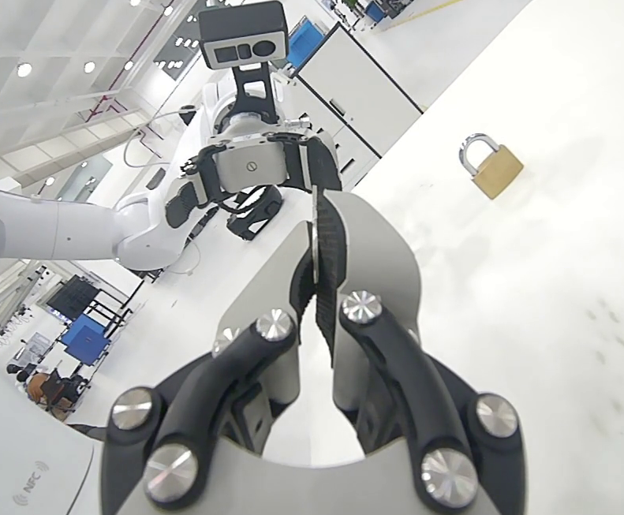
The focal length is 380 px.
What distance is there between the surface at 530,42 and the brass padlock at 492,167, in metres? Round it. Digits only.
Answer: 0.29
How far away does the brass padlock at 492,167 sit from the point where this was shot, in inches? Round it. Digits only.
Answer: 14
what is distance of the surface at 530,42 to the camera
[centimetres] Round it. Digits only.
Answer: 50
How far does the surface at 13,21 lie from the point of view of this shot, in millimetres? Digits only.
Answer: 3486
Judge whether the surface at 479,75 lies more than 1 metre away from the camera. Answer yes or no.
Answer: no
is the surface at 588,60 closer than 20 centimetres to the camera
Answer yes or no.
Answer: no
